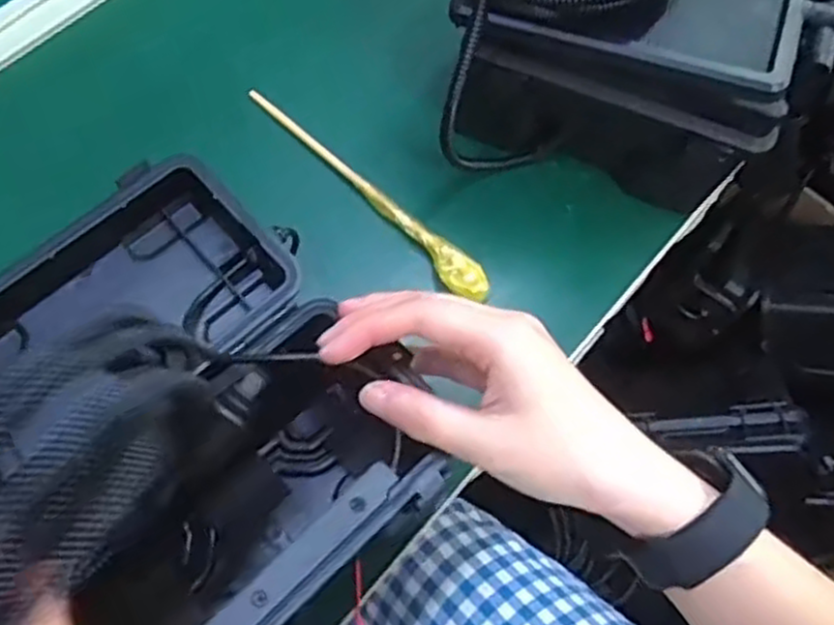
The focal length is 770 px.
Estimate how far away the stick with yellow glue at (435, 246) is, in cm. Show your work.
Opposite edges: (249, 97), (489, 290)
Physical size ~ 19.1 cm
Size in the image = sqrt((489 - 249)**2 + (290 - 97)**2) = 308 px
Depth = focal length * physical size / size in the image = 770 * 19.1 / 308 = 47.8 cm
